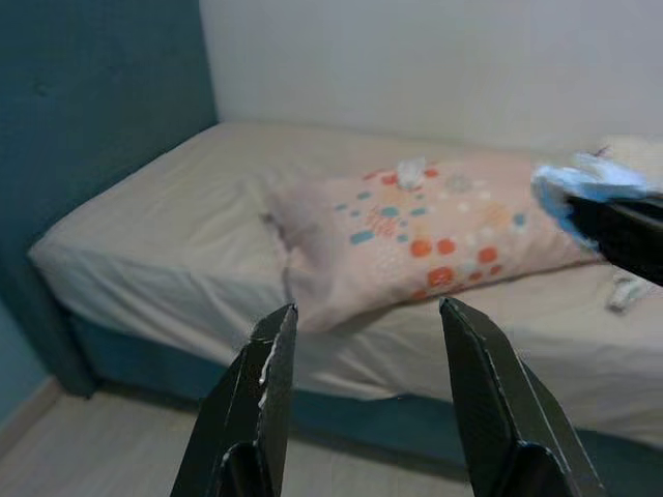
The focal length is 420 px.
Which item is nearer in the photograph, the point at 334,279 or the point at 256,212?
the point at 334,279

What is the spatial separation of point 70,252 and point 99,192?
0.228m

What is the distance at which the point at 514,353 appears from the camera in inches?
3.40

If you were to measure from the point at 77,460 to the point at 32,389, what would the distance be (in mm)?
211

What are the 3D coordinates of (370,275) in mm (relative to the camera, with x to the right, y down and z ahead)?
(52, 43, 624)

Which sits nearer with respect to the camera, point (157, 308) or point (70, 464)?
point (157, 308)

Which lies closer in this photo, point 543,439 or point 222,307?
point 543,439

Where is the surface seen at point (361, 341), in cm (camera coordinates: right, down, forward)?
(4.2, 15.4, 69.0)

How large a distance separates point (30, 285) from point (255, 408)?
994 mm

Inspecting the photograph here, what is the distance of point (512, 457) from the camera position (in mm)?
68

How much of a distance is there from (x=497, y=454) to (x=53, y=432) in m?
1.220

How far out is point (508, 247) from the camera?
0.703 m

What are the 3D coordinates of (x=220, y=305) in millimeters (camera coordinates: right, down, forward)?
(-204, 105, 747)

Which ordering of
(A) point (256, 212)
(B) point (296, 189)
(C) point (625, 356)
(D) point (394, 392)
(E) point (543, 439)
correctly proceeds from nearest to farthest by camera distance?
1. (E) point (543, 439)
2. (C) point (625, 356)
3. (D) point (394, 392)
4. (B) point (296, 189)
5. (A) point (256, 212)

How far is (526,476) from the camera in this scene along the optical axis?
68mm

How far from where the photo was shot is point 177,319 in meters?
0.784

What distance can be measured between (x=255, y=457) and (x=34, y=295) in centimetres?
101.0

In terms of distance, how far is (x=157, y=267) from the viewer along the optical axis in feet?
2.545

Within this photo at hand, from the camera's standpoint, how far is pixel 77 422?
3.320ft

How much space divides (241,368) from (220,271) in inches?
27.72

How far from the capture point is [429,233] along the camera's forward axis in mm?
674

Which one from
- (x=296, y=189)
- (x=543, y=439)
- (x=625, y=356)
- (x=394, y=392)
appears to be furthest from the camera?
(x=296, y=189)

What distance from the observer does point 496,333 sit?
3.66 inches
